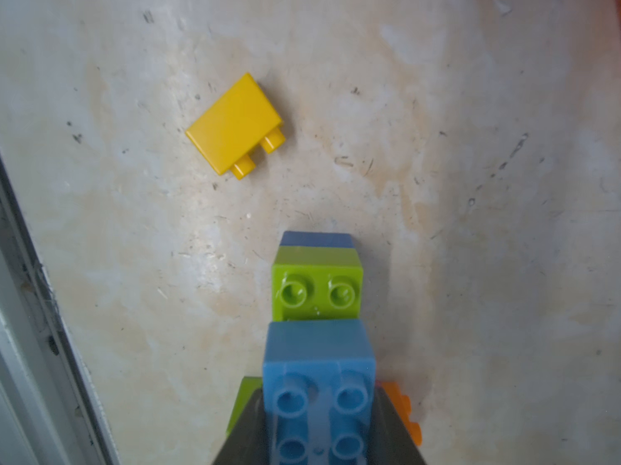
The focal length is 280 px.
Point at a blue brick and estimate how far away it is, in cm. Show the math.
Location: (319, 363)
Endpoints: (263, 394), (372, 394)
Size in pixels = 372 − 263 = 109 px
Physical size ≈ 3.1 cm
Depth = focal length × physical size ÷ size in pixels = 280 × 3.1 ÷ 109 = 8.0 cm
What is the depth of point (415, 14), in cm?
10.7
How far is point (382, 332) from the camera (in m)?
0.146
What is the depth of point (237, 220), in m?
0.129
